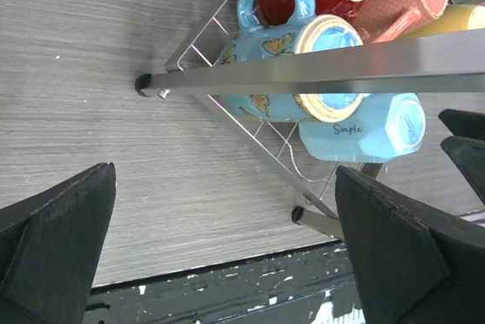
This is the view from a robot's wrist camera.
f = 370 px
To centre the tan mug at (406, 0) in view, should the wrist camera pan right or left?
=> right
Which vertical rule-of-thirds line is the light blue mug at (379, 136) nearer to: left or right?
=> right
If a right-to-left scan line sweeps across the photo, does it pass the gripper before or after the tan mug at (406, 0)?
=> after
